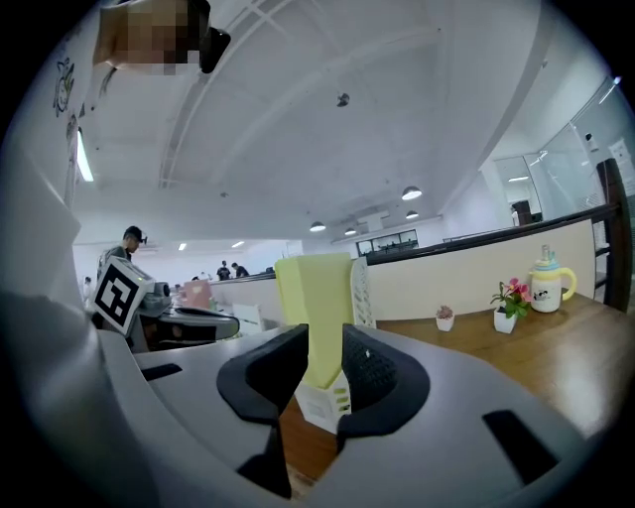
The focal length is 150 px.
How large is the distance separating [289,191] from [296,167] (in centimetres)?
100.2

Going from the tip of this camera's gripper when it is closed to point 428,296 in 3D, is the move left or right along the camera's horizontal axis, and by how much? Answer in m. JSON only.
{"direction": "right", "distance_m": 0.427}

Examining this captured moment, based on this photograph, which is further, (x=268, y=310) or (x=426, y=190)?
(x=426, y=190)

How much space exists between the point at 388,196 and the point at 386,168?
1708mm

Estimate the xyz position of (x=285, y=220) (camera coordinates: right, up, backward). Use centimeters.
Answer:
(-138.6, 111.5, -504.2)

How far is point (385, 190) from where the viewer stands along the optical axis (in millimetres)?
4894

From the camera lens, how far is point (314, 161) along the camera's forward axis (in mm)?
3268

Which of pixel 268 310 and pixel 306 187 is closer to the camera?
pixel 268 310

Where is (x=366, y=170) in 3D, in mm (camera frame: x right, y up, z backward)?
(1161, 2313, -3793)

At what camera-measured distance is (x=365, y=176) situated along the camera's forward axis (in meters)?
4.048

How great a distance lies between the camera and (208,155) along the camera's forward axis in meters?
2.240

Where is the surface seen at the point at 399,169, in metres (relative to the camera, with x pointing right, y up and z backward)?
(2.169, 2.446, -3.774)

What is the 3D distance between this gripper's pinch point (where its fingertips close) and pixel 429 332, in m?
0.541

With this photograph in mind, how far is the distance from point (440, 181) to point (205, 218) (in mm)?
6607

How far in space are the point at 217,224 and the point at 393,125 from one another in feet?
15.732

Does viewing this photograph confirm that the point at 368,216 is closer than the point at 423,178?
No

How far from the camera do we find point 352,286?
292 mm

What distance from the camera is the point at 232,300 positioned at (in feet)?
4.537

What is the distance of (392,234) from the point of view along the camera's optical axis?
21.005 feet

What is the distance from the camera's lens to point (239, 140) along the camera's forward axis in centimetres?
220.6

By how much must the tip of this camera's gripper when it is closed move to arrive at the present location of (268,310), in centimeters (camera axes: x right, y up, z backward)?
(-42.0, -38.0, -93.8)

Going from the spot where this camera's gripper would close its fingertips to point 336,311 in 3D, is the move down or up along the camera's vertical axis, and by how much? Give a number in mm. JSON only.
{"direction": "down", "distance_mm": 45}

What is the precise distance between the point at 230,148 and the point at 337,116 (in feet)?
7.057

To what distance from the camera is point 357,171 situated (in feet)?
12.484

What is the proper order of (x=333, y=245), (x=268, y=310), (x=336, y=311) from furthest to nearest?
(x=333, y=245) > (x=268, y=310) > (x=336, y=311)

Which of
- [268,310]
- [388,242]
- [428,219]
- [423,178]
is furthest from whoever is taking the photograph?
[388,242]

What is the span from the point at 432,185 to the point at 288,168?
4648mm
